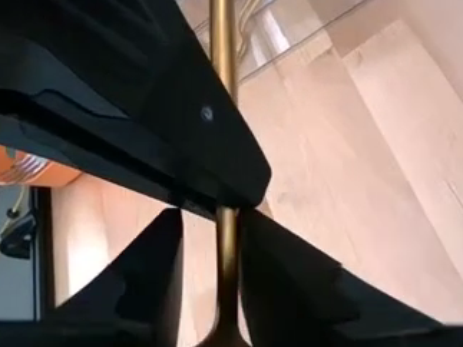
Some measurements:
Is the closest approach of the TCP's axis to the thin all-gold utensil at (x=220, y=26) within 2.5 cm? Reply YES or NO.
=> NO
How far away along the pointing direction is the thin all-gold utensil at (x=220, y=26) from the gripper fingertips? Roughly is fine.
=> 2 cm
